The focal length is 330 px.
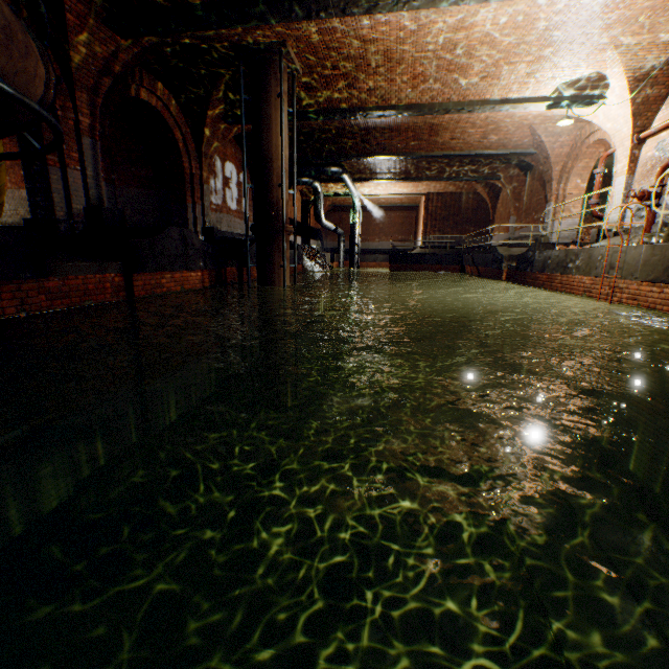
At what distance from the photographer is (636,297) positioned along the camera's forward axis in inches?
259

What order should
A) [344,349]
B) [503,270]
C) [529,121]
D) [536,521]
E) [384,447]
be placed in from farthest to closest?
[344,349] > [503,270] > [529,121] > [384,447] > [536,521]

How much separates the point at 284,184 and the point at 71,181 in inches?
189

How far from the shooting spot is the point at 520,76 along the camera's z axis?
365 inches

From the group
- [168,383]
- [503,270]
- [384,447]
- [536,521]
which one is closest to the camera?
[536,521]

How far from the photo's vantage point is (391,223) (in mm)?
34938

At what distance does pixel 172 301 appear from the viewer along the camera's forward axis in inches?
308

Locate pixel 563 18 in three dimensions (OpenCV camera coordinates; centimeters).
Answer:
(490, -675, 714)

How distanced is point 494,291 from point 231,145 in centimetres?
1357

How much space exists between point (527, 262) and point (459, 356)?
5797mm

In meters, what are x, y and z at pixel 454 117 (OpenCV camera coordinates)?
(4.37, -7.93, 12.23)

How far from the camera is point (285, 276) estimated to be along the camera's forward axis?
9.45 m

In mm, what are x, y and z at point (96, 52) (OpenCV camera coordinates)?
(-5160, -6112, 7258)

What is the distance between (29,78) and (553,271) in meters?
11.5

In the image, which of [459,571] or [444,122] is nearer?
[459,571]

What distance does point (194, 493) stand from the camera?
21.8ft

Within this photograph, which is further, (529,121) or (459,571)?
(529,121)

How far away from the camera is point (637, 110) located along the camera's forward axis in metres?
9.38

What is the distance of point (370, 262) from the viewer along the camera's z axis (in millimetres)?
33969

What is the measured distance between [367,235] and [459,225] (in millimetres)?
12507

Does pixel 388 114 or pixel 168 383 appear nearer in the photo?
pixel 168 383

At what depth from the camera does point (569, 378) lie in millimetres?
8828

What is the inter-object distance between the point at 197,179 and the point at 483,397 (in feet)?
42.0
